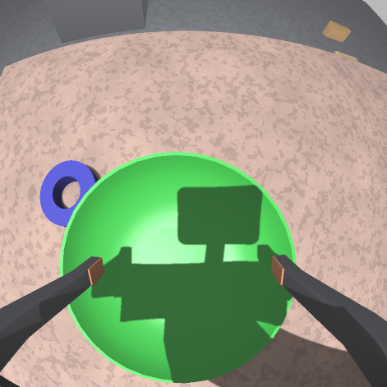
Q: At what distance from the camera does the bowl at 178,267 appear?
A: Maybe 19.2 centimetres.
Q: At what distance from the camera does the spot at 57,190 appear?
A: Maybe 19.4 centimetres.
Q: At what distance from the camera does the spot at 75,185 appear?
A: Maybe 20.6 centimetres.
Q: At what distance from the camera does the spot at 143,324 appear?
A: Maybe 17.1 centimetres.
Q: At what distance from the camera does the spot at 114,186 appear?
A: Maybe 17.4 centimetres.
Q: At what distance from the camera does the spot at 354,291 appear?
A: Maybe 19.7 centimetres.
